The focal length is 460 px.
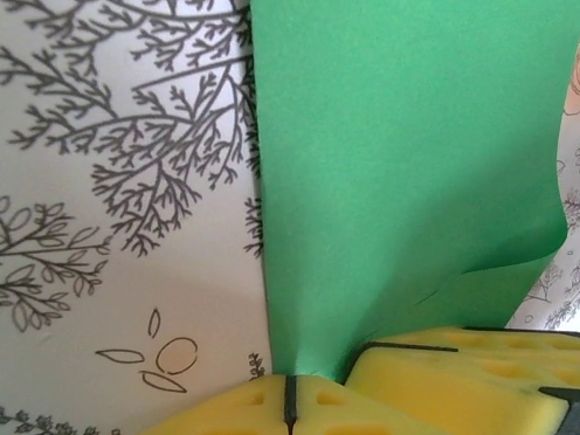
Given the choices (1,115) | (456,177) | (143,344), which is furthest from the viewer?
(456,177)

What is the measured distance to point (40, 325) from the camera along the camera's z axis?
5.9 cm

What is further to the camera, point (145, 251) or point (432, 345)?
point (432, 345)

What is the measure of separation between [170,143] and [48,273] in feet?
0.076

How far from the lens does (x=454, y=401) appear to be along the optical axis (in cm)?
8.2

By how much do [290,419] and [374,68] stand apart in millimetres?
58

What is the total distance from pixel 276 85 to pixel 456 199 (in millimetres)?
54

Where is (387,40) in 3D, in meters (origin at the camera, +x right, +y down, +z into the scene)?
(0.016, -0.029, 0.075)

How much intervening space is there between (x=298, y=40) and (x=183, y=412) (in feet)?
0.213

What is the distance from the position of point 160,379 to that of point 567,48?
0.114 meters

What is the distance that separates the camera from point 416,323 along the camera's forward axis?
0.370ft

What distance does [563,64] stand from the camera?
109mm

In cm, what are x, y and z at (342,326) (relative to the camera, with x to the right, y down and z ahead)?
(1.1, 2.3, 9.5)

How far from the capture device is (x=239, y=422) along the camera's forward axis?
70 millimetres

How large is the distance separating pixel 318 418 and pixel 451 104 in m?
0.063

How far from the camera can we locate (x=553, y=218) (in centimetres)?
12.7

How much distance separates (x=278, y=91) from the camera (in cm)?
6.7

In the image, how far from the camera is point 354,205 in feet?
0.275

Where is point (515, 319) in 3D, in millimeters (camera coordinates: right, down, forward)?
(76, 34, 153)

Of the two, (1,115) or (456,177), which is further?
(456,177)

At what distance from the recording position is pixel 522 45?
0.316 feet

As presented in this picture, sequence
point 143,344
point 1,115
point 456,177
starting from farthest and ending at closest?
1. point 456,177
2. point 143,344
3. point 1,115

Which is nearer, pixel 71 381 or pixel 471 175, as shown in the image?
pixel 71 381
